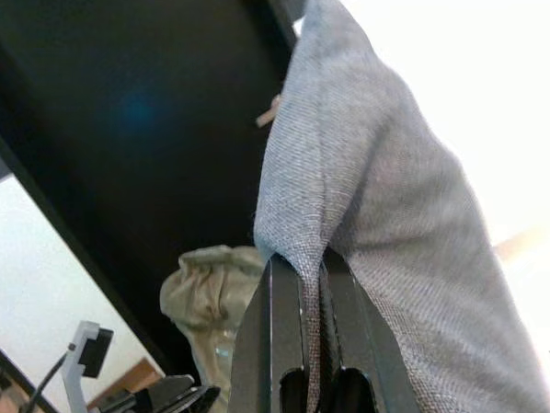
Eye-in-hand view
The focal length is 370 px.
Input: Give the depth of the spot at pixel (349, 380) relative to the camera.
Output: That's 6.9 cm.
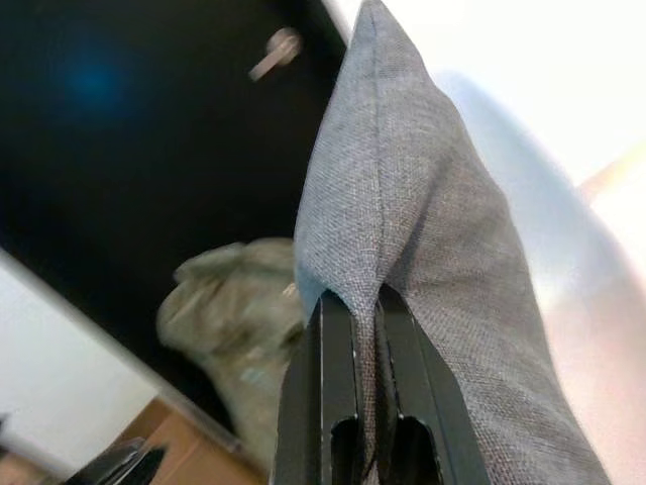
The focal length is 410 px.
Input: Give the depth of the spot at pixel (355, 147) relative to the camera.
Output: That's 11.8 cm.
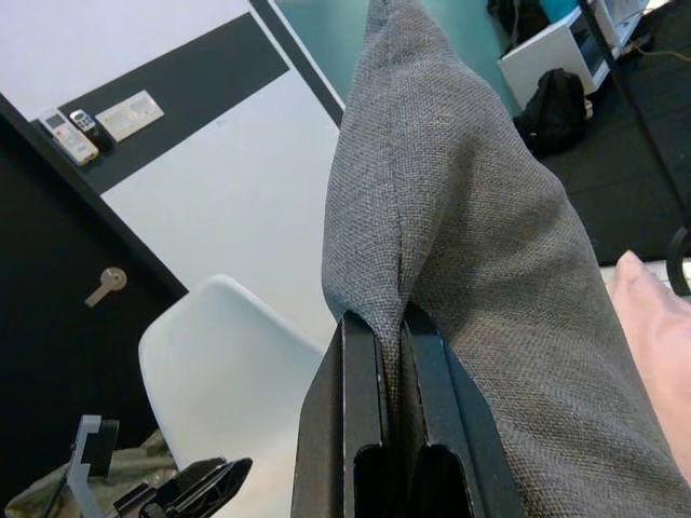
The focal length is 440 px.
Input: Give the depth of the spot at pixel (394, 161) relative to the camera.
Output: That's 10.9 cm.
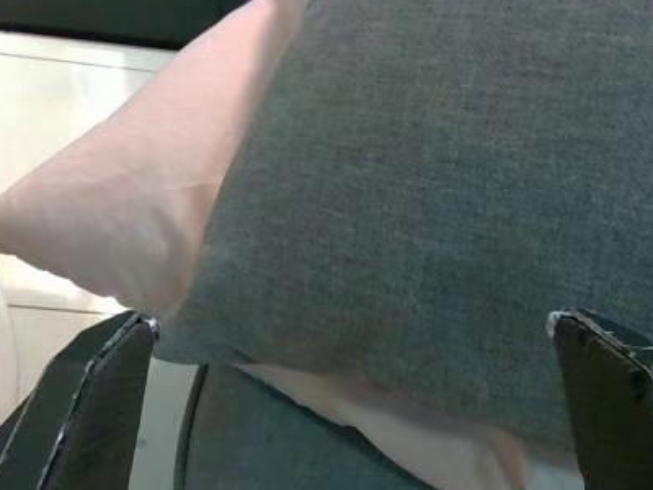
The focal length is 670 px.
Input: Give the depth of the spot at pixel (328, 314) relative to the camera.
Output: That's 23.0 cm.
